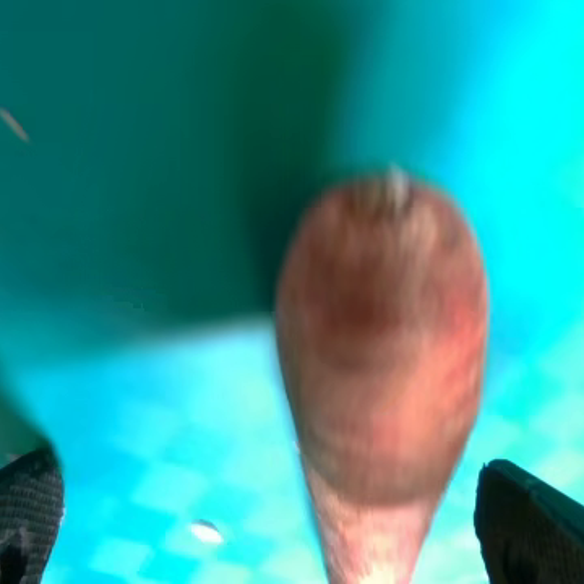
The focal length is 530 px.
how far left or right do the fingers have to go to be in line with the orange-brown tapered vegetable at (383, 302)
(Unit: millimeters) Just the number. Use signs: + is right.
+16

